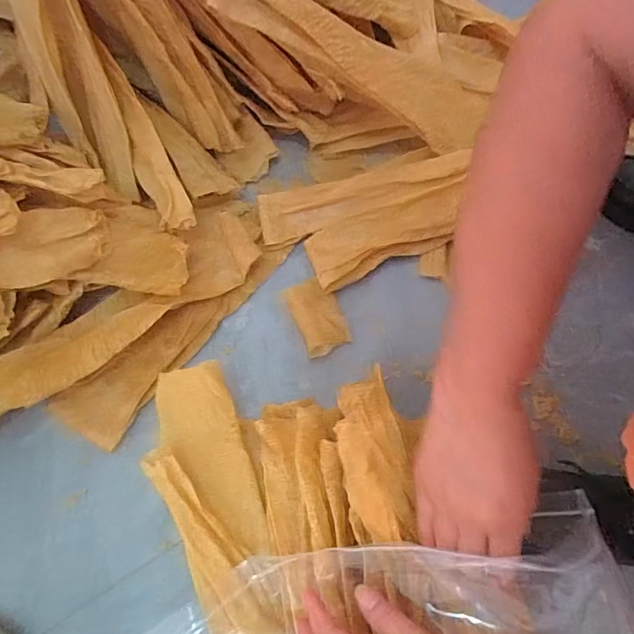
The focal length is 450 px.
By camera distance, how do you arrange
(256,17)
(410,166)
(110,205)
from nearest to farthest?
(256,17) < (110,205) < (410,166)

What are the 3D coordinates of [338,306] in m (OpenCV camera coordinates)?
(0.026, -0.012, 0.537)

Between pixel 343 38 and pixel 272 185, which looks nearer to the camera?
pixel 343 38

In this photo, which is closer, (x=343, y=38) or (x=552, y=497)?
(x=552, y=497)

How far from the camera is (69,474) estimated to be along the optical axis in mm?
461

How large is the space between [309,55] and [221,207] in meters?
0.202

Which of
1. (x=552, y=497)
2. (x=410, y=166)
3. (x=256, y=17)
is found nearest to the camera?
(x=552, y=497)

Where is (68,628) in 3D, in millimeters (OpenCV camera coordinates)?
(-228, 285, 415)

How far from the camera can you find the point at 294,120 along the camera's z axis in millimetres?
594

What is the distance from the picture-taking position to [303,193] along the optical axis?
56.4 cm

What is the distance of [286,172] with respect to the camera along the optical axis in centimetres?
61.0

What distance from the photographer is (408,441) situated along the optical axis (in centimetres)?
40.5

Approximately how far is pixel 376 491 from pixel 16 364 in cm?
35.7

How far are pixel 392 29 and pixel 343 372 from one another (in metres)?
0.432

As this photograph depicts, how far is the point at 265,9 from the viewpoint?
0.453 metres

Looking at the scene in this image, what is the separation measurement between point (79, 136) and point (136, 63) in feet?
0.447

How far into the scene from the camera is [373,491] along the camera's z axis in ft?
1.092

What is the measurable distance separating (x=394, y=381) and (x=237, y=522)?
0.220 metres

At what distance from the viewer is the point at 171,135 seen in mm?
563

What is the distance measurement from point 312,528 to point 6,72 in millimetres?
638

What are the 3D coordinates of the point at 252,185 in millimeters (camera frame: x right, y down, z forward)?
(-86, -175, 602)

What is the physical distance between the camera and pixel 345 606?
37.5 centimetres

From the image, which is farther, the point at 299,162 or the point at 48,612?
the point at 299,162
